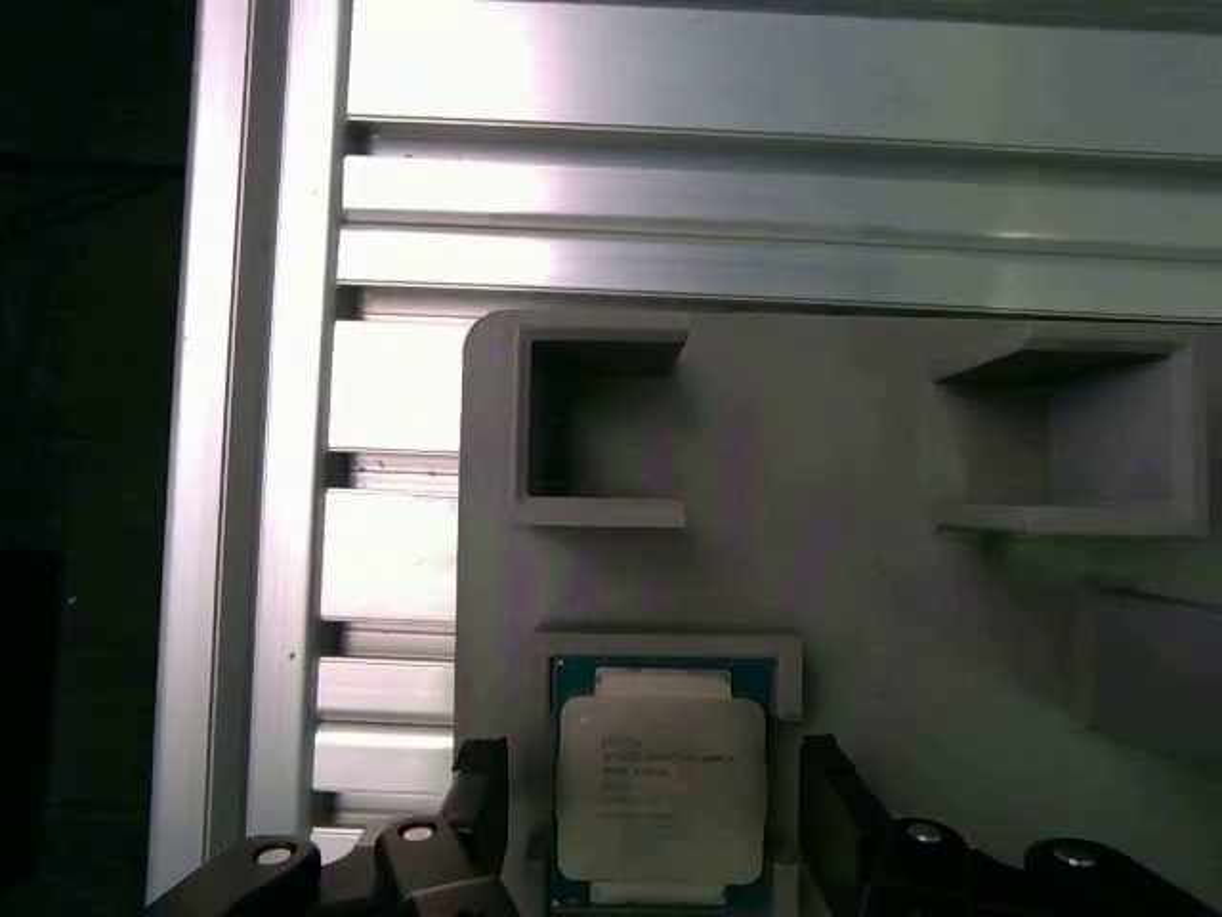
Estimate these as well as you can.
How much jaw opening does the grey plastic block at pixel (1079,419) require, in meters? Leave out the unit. 0.047
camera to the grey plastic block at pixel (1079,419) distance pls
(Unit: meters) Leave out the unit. 0.161
